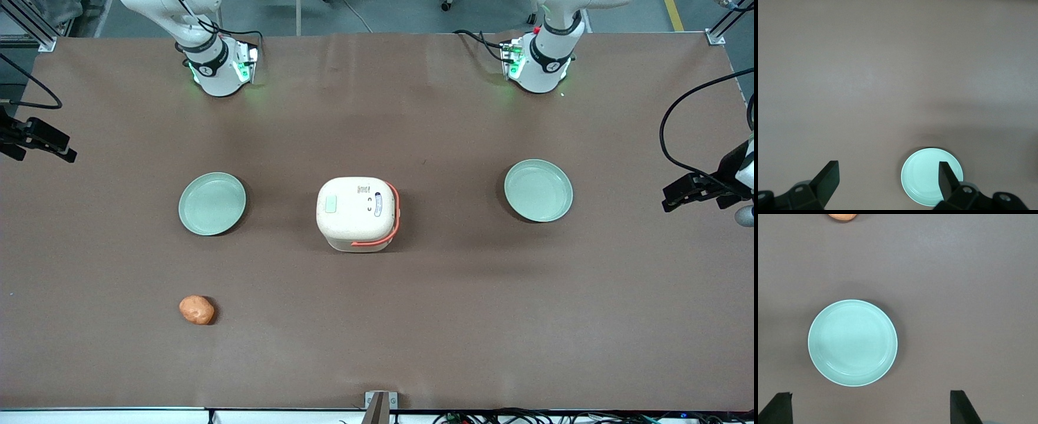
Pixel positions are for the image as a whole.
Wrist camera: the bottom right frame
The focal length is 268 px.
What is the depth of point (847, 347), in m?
0.611
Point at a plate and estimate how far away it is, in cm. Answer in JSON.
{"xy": [852, 343], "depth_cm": 61.0}
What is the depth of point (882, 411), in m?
0.636
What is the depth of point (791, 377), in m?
0.626
